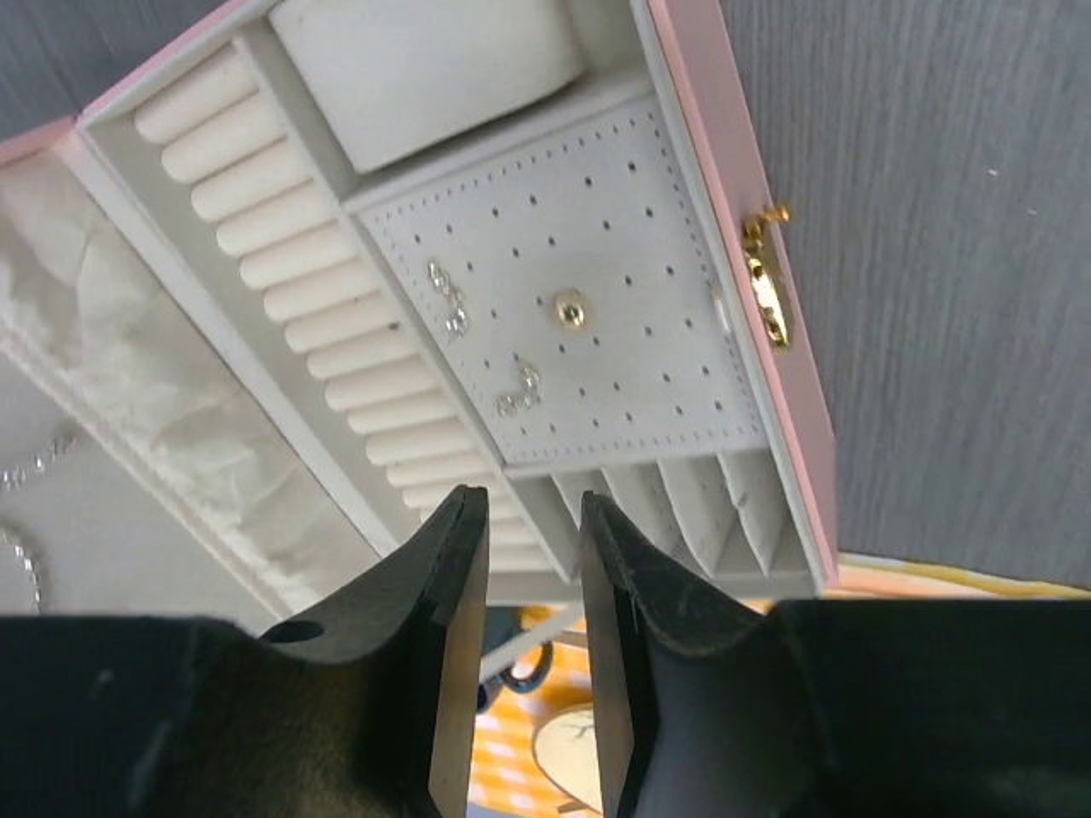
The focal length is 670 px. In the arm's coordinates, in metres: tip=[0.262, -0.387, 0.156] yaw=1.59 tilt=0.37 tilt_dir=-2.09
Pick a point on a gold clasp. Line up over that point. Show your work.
Gold clasp: at (767, 282)
Where the gripper would land: (601, 346)
Error right in the image ≈ 0.042 m
Error up in the image ≈ 0.028 m
Image right, in the arm's axes = (cos(yaw), sin(yaw)) = (cos(1.59), sin(1.59)) = (-0.019, 1.000)
Image up, in the arm's axes = (-sin(yaw), cos(yaw)) = (-1.000, -0.019)
Move = error right · image right + error up · image up = 0.042 · (-0.019, 1.000) + 0.028 · (-1.000, -0.019) = (-0.029, 0.041) m
Goal = tip + move = (0.262, -0.387) + (-0.029, 0.041) = (0.233, -0.346) m
Length of the move = √((-0.029)² + 0.041²) = 0.050 m
Already lined up (within 0.02 m)? 0.050 ≥ 0.02, so no
